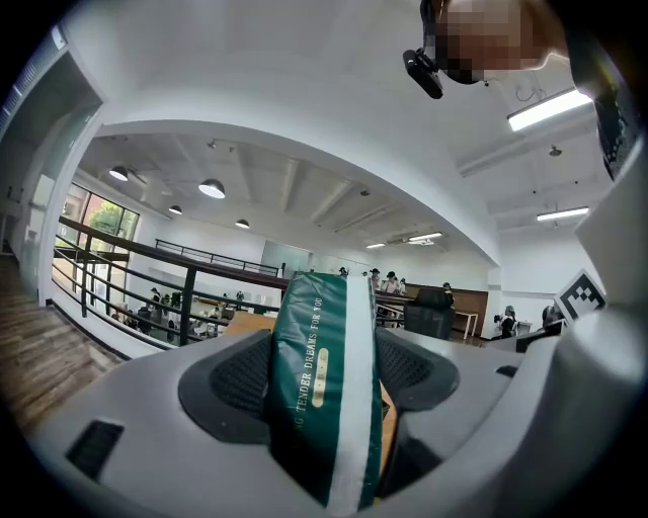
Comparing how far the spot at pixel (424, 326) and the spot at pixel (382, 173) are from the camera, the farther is the spot at pixel (382, 173).
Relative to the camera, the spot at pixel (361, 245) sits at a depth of 23.7 feet.
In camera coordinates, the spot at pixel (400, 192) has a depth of 5.0 feet.
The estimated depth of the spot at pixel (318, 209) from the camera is 19.4 feet.
